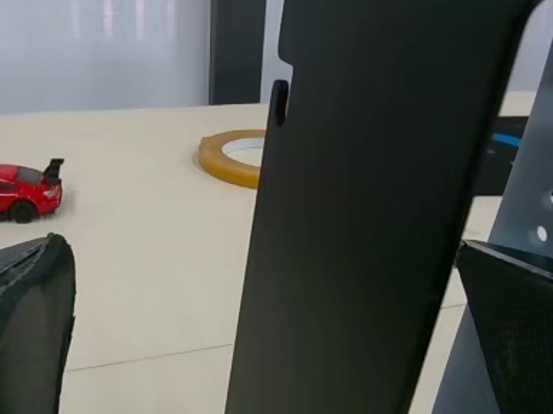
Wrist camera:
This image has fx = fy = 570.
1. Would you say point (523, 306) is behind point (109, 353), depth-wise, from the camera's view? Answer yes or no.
no
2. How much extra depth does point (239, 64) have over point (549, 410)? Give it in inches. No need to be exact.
27
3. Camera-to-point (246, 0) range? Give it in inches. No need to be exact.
29
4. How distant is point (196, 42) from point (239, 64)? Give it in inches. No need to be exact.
3
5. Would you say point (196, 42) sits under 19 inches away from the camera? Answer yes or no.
no
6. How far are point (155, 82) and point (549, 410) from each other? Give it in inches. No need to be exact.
30
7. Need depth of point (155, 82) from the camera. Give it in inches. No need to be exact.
30
